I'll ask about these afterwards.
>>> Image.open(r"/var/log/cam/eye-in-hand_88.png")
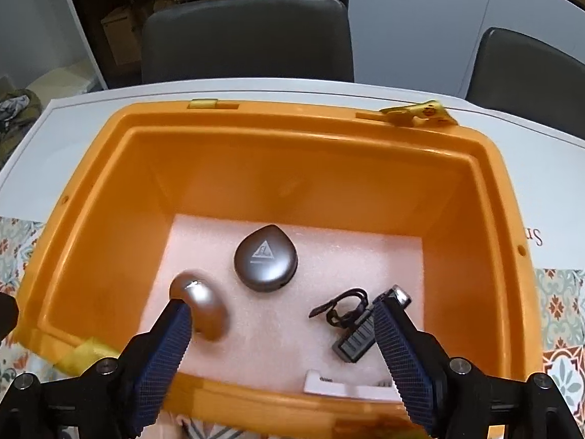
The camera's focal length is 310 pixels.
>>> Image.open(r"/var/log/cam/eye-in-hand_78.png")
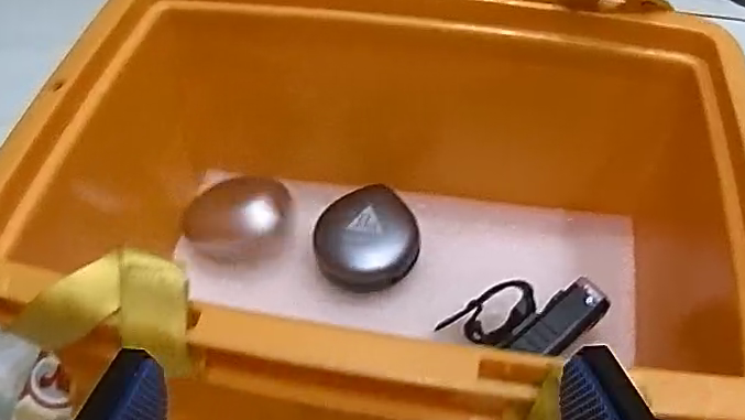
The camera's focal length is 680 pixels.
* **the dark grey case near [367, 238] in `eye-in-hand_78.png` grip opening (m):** 0.055
